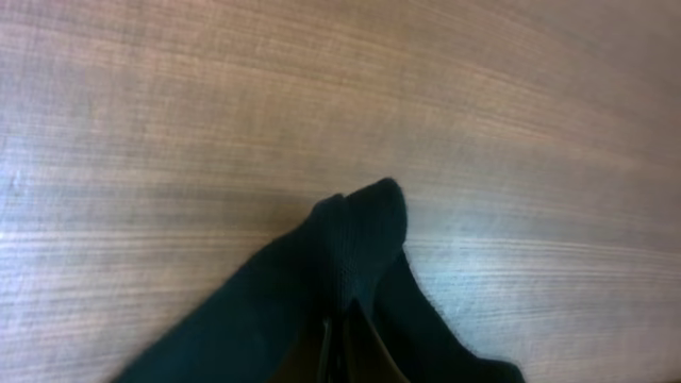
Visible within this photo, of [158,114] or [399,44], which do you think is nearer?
[158,114]

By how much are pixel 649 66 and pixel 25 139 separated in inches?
16.15

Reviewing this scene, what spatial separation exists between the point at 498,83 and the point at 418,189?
92 mm

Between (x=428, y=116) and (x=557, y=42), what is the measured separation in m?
0.136

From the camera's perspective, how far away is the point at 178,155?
12.7 centimetres

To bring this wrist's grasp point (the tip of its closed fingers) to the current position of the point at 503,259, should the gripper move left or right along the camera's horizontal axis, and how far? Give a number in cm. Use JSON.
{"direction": "right", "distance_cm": 8.9}

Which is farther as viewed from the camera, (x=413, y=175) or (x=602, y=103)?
(x=602, y=103)

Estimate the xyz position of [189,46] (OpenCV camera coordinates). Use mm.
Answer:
(-59, -57, 134)

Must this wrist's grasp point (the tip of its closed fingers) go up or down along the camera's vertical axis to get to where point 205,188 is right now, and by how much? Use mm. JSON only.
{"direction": "up", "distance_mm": 35}

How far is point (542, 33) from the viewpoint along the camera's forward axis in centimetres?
23.1

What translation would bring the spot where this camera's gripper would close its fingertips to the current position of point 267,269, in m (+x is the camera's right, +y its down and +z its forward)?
(-0.024, -0.007, 0.022)

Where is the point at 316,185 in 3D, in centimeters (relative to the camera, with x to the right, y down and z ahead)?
(-1.1, -0.3, 14.7)

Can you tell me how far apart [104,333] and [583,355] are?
0.794 feet

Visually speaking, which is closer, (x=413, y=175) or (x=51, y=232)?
(x=51, y=232)

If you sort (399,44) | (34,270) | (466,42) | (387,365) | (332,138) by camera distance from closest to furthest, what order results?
(387,365) < (34,270) < (332,138) < (399,44) < (466,42)

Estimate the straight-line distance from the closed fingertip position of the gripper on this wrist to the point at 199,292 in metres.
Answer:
0.057

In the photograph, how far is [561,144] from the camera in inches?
8.72

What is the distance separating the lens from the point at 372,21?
6.81 inches

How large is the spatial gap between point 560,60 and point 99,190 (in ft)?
0.907

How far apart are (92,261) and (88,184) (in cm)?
2.5

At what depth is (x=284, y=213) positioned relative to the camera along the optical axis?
0.140m

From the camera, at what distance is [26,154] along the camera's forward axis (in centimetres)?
10.8

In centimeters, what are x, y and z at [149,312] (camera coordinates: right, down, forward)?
(-6.5, 4.1, 11.6)

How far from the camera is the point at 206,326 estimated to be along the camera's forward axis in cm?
11.1

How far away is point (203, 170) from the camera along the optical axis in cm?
13.0

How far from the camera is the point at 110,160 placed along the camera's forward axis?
0.118m

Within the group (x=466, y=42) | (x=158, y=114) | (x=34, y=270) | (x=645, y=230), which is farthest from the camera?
(x=645, y=230)
